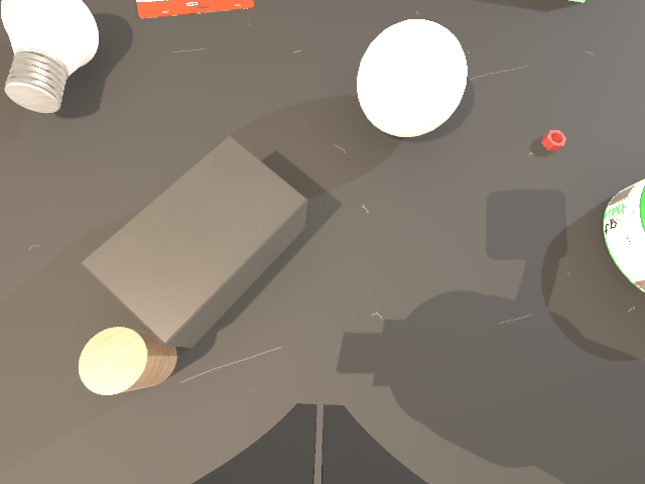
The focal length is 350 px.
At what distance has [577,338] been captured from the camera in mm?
213

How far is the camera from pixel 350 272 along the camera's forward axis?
213 millimetres

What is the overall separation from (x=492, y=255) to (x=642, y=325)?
102mm

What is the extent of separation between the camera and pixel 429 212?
0.757 ft

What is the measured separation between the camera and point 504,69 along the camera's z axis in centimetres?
27.6

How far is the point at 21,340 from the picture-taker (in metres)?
0.185

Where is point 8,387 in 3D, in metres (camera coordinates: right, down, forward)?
(-0.160, 0.074, 0.178)

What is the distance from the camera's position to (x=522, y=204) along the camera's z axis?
23.9cm

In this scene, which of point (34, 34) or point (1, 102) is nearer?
point (34, 34)

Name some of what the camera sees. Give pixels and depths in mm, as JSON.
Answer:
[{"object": "bulb", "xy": [46, 48], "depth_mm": 202}, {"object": "cylinder", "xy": [125, 361], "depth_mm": 148}, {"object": "nut", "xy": [555, 137], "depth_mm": 256}, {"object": "ball", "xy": [411, 78], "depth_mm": 190}, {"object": "box", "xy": [200, 244], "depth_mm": 165}]

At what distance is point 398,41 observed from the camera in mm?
191

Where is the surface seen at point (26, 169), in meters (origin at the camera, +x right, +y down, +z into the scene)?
(-0.182, -0.044, 0.215)

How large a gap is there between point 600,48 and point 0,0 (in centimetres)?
46.7

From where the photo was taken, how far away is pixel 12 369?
181 millimetres

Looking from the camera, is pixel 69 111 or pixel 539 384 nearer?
pixel 539 384

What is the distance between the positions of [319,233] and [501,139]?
153 millimetres

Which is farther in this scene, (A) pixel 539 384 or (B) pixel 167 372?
(A) pixel 539 384

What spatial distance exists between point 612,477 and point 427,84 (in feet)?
0.777
